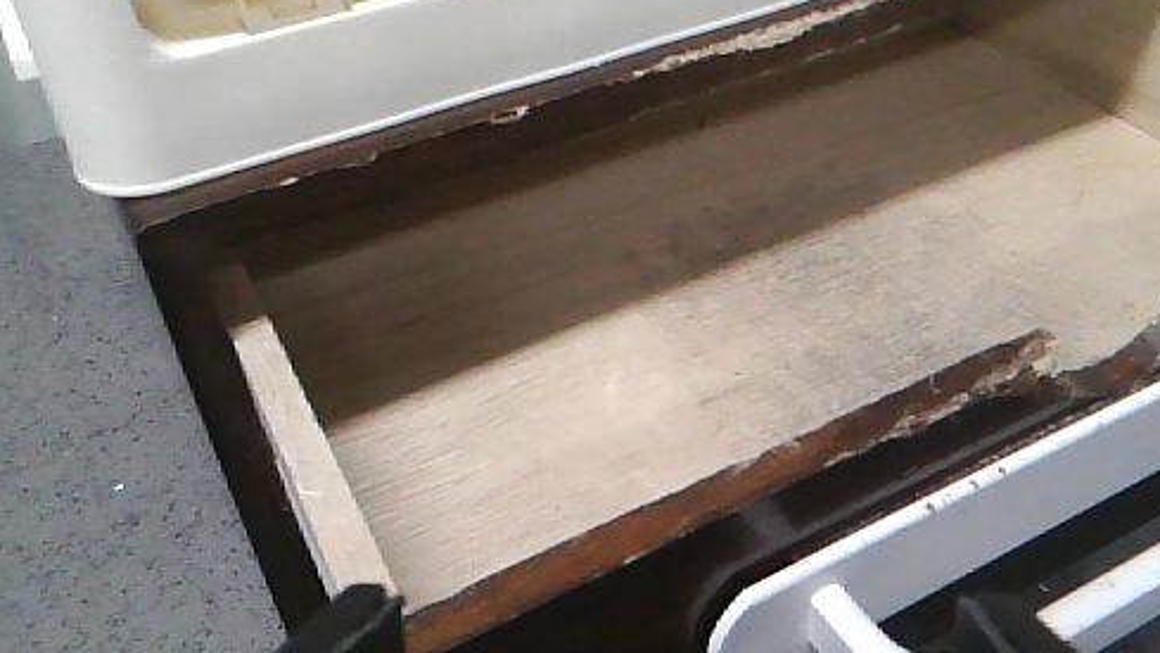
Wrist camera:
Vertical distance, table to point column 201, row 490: 0.000 m
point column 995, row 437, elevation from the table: 0.171 m
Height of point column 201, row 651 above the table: 0.000 m
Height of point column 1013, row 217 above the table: 0.118 m
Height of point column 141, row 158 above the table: 0.213 m
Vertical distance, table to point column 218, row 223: 0.199 m
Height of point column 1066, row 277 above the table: 0.117 m
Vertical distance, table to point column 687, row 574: 0.174 m
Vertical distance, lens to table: 0.329 m
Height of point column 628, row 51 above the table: 0.204 m
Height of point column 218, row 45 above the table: 0.230 m
